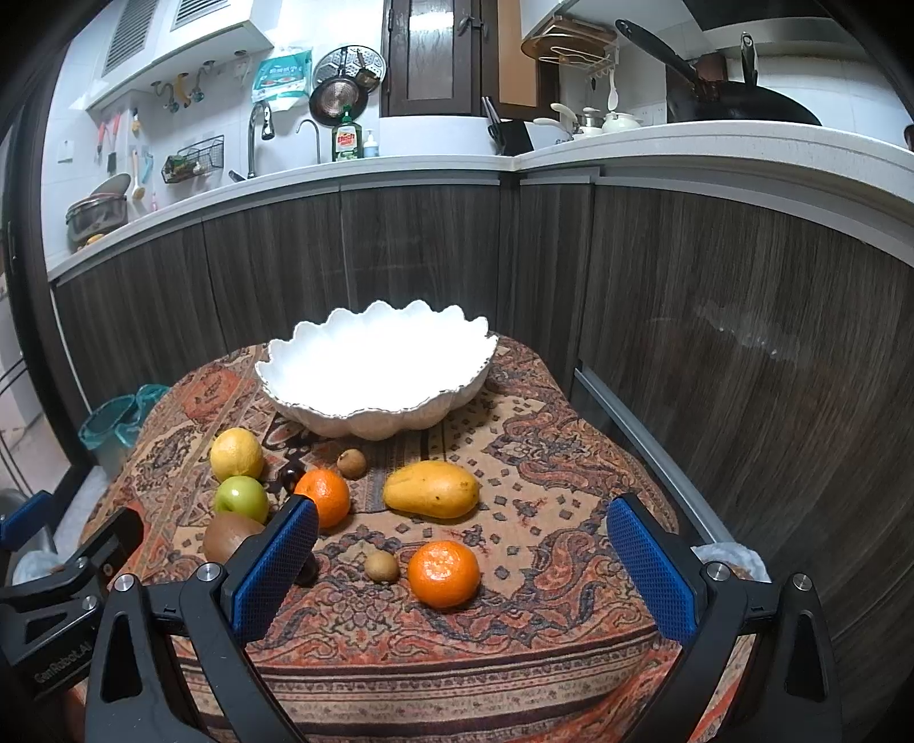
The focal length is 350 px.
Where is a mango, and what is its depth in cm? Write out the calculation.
Pixel: (429, 488)
Opposite edges: (426, 515), (437, 460)
Size in pixels = sqrt((437 - 426)^2 + (515 - 460)^2) = 56 px
Real size ≈ 4.4 cm
Distance = focal length * real size / size in pixels = 350 * 4.4 / 56 = 27.5 cm
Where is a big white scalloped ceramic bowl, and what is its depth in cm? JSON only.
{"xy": [379, 372], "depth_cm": 45.9}
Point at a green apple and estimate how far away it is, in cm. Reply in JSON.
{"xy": [243, 496], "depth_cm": 22.7}
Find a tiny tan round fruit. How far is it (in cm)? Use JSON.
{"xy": [382, 568], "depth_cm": 20.8}
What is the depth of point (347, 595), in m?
0.203
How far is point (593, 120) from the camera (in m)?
0.969
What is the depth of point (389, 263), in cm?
83.7
